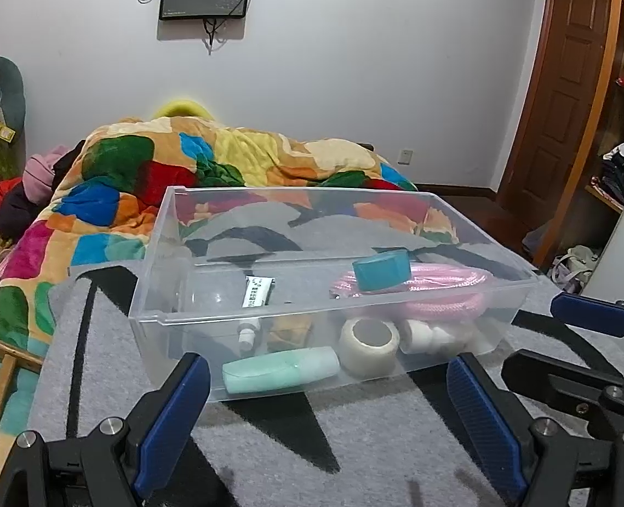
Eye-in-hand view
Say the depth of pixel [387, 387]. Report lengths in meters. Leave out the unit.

0.203

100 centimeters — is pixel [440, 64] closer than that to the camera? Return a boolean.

false

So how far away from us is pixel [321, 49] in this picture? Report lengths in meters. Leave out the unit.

1.497

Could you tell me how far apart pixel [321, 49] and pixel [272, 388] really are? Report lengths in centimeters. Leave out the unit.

173.0

